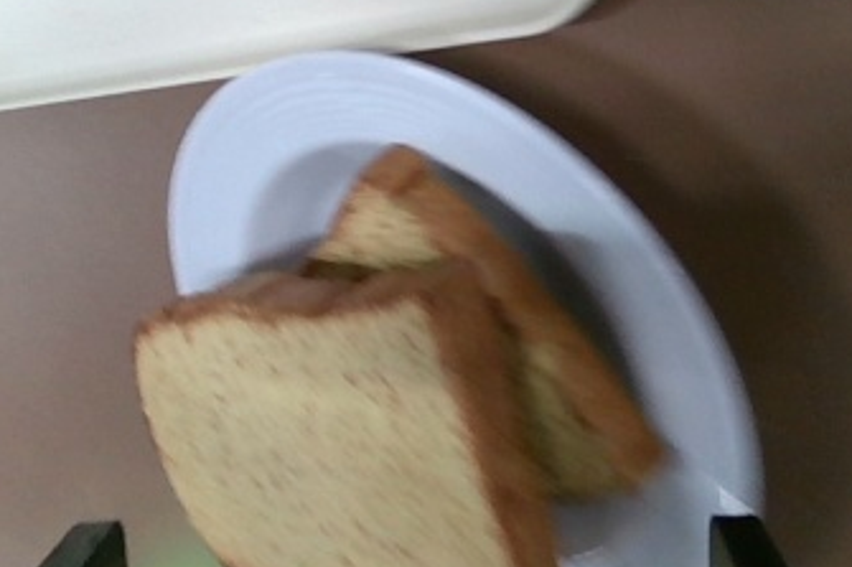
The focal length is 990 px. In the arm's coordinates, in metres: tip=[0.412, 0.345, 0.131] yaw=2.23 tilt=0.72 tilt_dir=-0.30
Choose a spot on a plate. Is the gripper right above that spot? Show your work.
Plate: at (278, 148)
Going straight down, the gripper lands at: (732, 198)
Offset right in the image: about -0.136 m
Offset up in the image: about -0.010 m (as if seen from straight overhead; perspective puts the point's pixel above the landing spot)
Image right, in the arm's axes = (cos(yaw), sin(yaw)) = (cos(2.23), sin(2.23)) = (-0.612, 0.790)
Image up, in the arm's axes = (-sin(yaw), cos(yaw)) = (-0.790, -0.612)
Move = offset right * image right + offset up * image up = -0.136 * (-0.612, 0.790) + (-0.010) * (-0.790, -0.612) = (0.091, -0.101) m
Goal = tip + move = (0.412, 0.345) + (0.091, -0.101) = (0.503, 0.244) m
Length of the move = sqrt(0.091^2 + (-0.101)^2) = 0.136 m
Lined up (within 0.02 m)? 0.136 >= 0.02, so no
